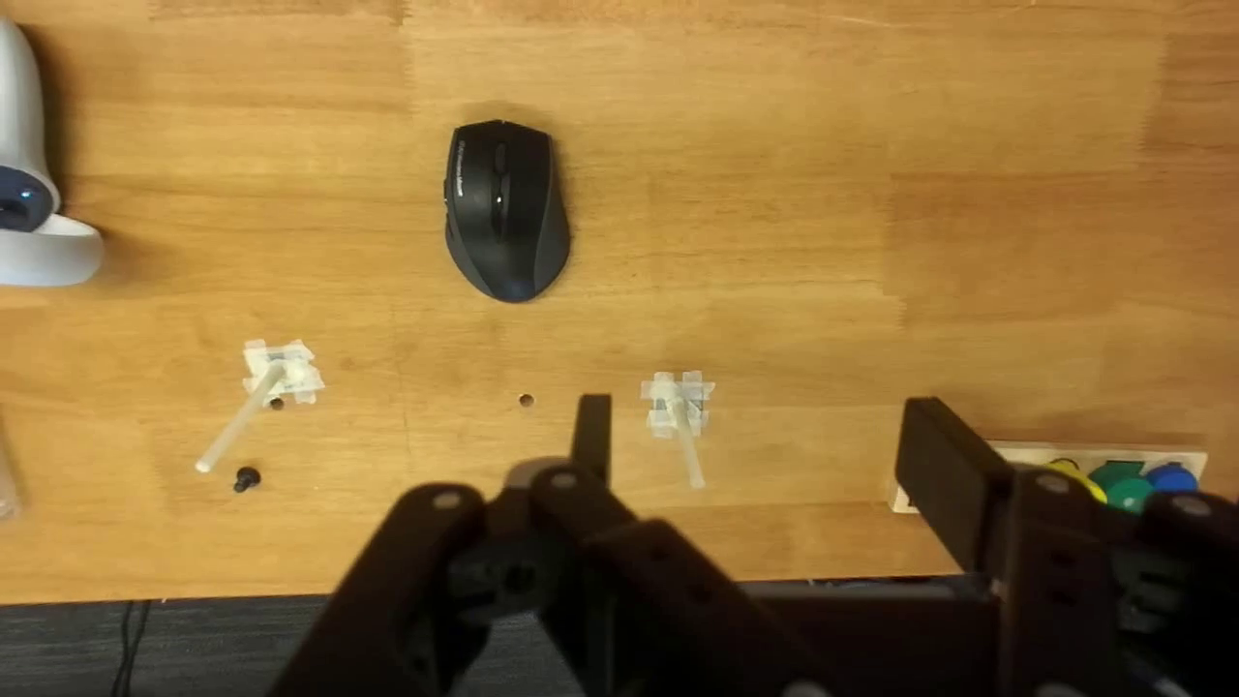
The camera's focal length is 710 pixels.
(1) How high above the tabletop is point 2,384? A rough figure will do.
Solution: 0 in.
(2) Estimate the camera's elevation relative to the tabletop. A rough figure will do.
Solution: 17 in.
